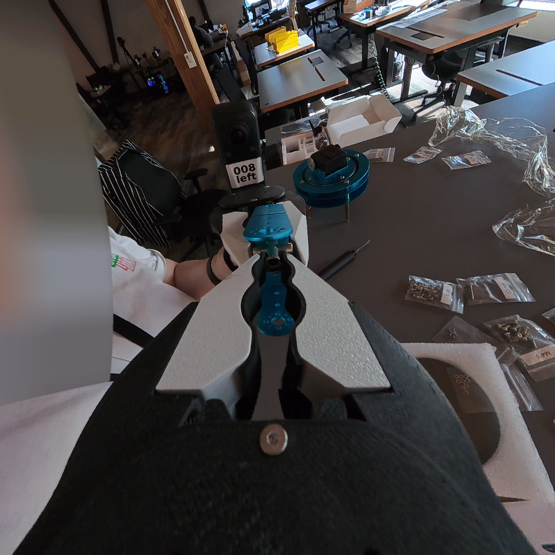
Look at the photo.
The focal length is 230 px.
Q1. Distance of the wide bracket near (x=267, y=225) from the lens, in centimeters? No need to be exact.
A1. 15

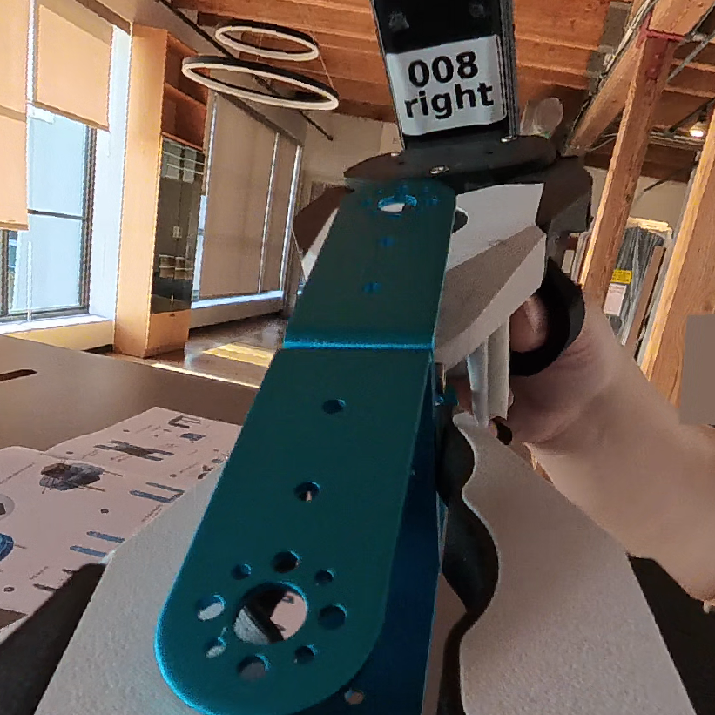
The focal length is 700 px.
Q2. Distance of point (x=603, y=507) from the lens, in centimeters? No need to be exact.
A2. 35

